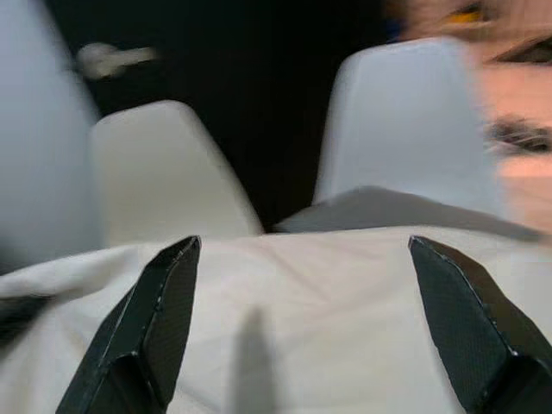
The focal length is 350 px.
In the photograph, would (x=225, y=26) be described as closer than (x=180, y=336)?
No

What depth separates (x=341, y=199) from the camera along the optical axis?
85.5cm

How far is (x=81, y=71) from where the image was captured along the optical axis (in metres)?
0.839

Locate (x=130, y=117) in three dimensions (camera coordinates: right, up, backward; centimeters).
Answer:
(-36.1, 20.7, -87.7)

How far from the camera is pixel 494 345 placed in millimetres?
70

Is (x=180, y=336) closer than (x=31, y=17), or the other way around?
(x=180, y=336)

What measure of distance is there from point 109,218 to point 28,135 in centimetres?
26.8

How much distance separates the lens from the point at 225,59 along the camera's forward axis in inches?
36.33

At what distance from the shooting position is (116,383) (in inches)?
2.60

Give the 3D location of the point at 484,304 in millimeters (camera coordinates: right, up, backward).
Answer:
(45, -22, -77)

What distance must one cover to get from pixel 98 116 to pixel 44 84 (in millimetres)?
131

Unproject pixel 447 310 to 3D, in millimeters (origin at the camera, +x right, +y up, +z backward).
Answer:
(43, -28, -90)

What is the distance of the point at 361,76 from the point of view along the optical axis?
0.876 meters

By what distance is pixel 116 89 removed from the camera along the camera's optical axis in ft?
2.829

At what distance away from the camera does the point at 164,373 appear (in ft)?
0.253

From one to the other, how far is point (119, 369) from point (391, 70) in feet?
3.061

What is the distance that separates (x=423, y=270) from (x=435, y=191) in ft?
2.774

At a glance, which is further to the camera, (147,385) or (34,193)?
(34,193)

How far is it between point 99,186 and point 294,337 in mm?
920

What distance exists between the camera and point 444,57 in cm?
84.0

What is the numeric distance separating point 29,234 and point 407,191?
0.968 meters
